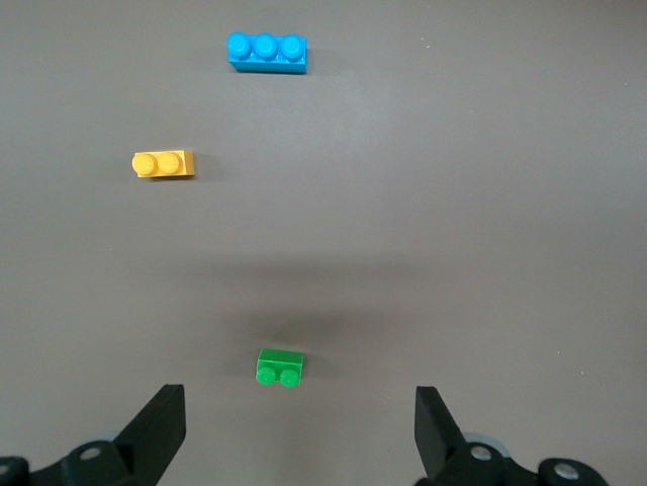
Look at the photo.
> Would moving the gripper left in the camera's view bring it closer to the green brick seen at column 277, row 365?
yes
> From the camera's view, which side of the gripper is the green brick seen at column 277, row 365 on, left or right?
left
